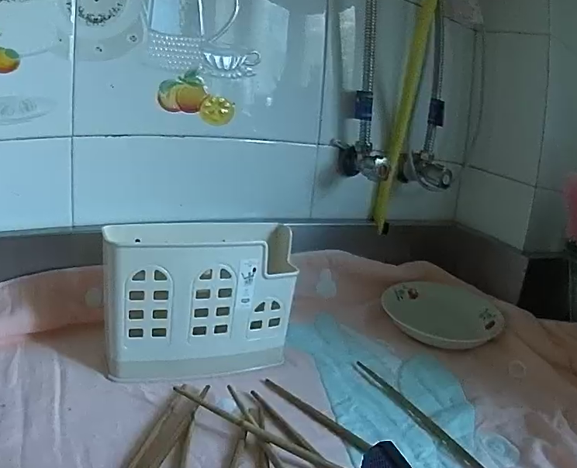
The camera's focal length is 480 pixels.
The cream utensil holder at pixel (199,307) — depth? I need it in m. 0.439 metres.
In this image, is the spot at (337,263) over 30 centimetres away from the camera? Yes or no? Yes.
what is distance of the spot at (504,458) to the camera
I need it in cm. 39.7 centimetres.
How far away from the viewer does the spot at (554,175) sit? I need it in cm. 72.2 centimetres.
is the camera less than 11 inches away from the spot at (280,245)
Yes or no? No.
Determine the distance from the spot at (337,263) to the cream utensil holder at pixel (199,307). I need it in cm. 30.0 centimetres.
